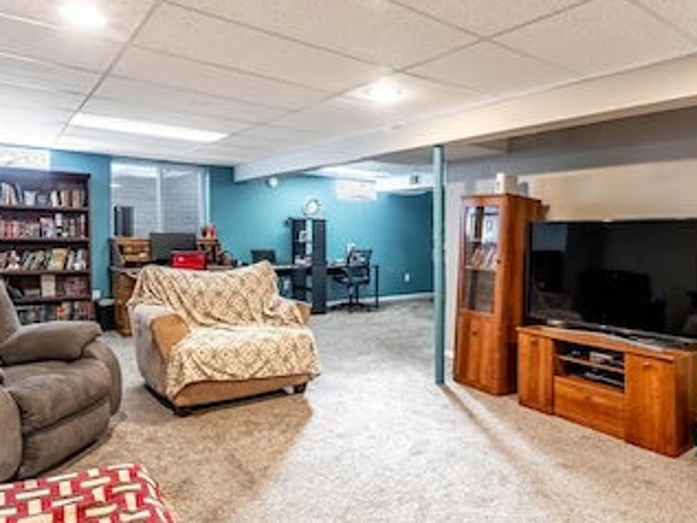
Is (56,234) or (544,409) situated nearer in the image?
(544,409)

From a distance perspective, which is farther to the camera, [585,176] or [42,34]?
[585,176]

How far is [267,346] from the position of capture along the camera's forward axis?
4.02 m

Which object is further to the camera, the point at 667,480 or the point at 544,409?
the point at 544,409

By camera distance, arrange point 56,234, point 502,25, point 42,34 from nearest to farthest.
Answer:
1. point 502,25
2. point 42,34
3. point 56,234

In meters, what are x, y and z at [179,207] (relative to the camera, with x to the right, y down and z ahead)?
(-2.27, -0.78, 7.75)

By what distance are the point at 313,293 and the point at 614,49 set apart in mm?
6193

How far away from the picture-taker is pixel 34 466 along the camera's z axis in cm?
283

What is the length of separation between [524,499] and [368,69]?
235 cm

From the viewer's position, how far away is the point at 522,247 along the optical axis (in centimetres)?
408

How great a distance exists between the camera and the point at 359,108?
3949 mm

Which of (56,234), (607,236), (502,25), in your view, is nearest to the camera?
(502,25)

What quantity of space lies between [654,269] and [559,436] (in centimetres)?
118

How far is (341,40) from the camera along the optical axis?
2.52 metres

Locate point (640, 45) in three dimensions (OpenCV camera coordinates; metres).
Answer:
(1.41, -1.04, 2.38)

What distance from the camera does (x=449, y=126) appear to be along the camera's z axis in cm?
399

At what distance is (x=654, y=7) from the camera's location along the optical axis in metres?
1.97

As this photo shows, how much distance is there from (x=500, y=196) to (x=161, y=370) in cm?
274

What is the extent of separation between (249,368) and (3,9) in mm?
2508

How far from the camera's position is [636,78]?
2742 mm

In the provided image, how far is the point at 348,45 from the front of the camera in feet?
8.48

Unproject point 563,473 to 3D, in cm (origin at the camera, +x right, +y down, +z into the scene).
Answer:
(114, 109, 274)

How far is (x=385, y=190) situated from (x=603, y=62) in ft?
21.6
